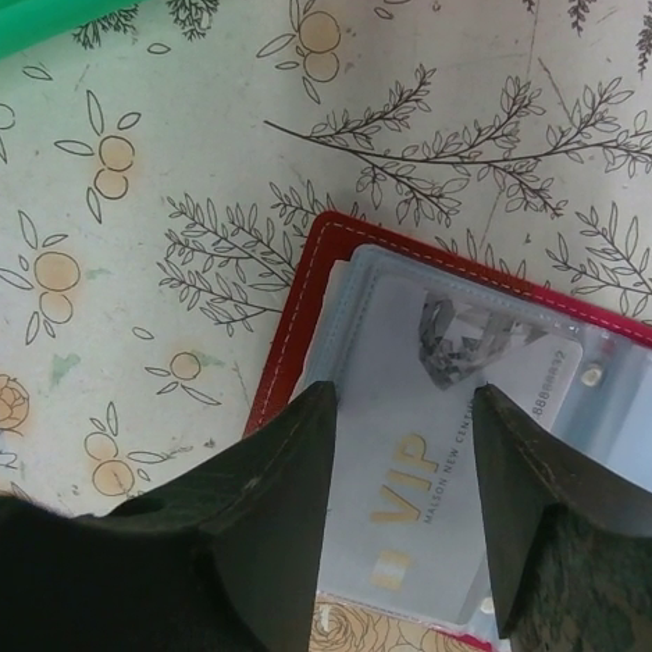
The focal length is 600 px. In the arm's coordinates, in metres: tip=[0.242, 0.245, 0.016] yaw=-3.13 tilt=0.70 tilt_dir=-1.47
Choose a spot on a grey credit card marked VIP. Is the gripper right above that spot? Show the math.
Grey credit card marked VIP: pixel (402, 471)
Spot straight below the gripper: (404, 398)
Error right in the image ~ -0.001 m
Error up in the image ~ -0.020 m
Image right, in the arm's axes = (cos(yaw), sin(yaw)) = (cos(-3.13), sin(-3.13)) = (-1.000, -0.012)
Image up, in the arm's axes = (-sin(yaw), cos(yaw)) = (0.012, -1.000)
Move = error right * image right + error up * image up = -0.001 * (-1.000, -0.012) + (-0.020) * (0.012, -1.000) = (0.001, 0.020) m
Goal = tip + move = (0.242, 0.245) + (0.001, 0.020) = (0.243, 0.265) m
Length of the move = sqrt(0.001**2 + 0.020**2) = 0.02002 m
Lined up (within 0.02 m)? 0.02002 >= 0.02, so no
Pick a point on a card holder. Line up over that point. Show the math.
Card holder: pixel (291, 320)
Spot straight below the gripper: (404, 398)
Error right in the image ~ -0.031 m
Error up in the image ~ 0.018 m
Image right, in the arm's axes = (cos(yaw), sin(yaw)) = (cos(-3.13), sin(-3.13)) = (-1.000, -0.012)
Image up, in the arm's axes = (-sin(yaw), cos(yaw)) = (0.012, -1.000)
Move = error right * image right + error up * image up = -0.031 * (-1.000, -0.012) + 0.018 * (0.012, -1.000) = (0.031, -0.018) m
Goal = tip + move = (0.242, 0.245) + (0.031, -0.018) = (0.273, 0.227) m
Length of the move = sqrt(0.031**2 + (-0.018)**2) = 0.036 m
Lined up to begin with (within 0.02 m)? 0.036 >= 0.02, so no
